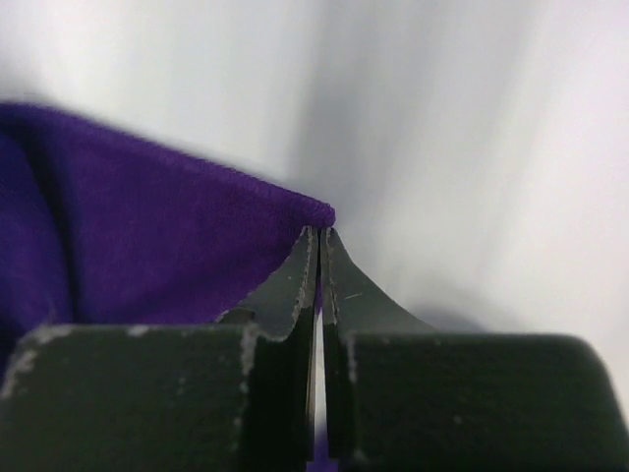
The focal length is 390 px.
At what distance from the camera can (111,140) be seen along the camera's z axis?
0.15m

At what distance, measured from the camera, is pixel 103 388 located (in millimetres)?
32

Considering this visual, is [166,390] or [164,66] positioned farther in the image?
[164,66]

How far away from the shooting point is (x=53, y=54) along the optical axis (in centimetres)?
14.8

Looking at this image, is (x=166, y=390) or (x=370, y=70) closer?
(x=166, y=390)

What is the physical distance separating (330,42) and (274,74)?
0.02 meters

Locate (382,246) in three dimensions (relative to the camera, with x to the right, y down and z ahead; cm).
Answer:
(2.5, 0.3, 15.1)

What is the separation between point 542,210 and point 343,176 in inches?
2.98

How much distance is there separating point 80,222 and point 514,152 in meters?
0.18

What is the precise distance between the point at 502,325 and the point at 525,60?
0.10 m

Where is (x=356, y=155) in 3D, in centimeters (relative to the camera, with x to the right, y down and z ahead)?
(1.4, -3.1, 14.5)

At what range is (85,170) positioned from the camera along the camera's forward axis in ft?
0.51

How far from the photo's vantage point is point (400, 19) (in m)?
0.14

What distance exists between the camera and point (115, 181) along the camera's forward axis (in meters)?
0.16

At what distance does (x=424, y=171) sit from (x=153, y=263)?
11.9cm

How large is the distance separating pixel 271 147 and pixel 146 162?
51 mm

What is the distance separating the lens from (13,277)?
176 mm

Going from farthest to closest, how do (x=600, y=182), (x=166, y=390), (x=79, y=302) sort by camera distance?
(x=79, y=302) → (x=600, y=182) → (x=166, y=390)

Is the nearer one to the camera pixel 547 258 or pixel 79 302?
pixel 547 258

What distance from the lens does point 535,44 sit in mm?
133

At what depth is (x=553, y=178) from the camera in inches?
5.53

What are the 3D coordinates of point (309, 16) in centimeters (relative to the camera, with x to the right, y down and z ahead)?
(-0.4, -8.0, 13.8)

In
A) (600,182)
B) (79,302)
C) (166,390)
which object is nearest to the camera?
(166,390)
